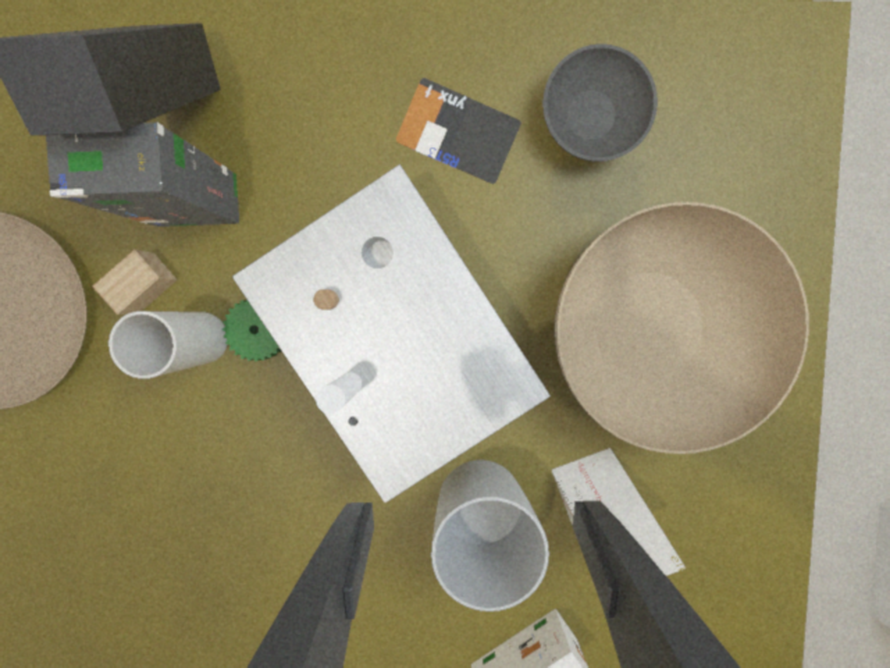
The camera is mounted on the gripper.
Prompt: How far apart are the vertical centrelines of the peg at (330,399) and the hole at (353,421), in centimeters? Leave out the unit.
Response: 2.4

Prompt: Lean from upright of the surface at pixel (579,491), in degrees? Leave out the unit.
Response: 35

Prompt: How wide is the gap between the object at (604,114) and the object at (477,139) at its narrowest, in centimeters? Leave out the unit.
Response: 2.3

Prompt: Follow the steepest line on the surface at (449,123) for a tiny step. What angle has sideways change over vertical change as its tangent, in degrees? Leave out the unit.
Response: 90

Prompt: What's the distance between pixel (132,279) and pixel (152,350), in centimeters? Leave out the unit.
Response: 5.6

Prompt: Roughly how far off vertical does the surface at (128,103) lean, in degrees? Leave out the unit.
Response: 0

